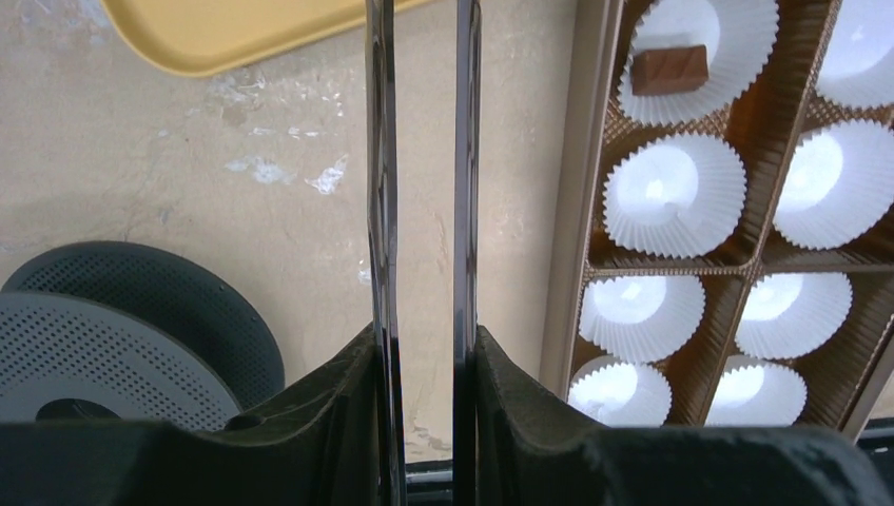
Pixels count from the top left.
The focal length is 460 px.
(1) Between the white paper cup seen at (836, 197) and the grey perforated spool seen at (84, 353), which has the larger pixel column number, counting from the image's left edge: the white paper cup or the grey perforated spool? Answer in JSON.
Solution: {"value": "the white paper cup"}
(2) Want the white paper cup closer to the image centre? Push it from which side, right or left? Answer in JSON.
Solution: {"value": "right"}
